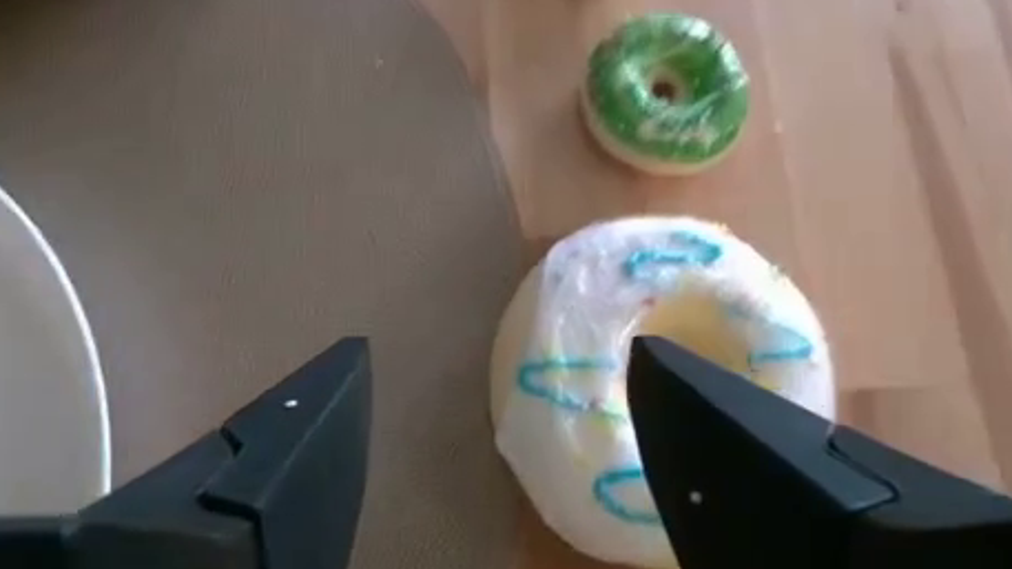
range to the tiny green donut located at (665, 83) - 0.20 m
true width of the tiny green donut located at (665, 83) - 0.04 m
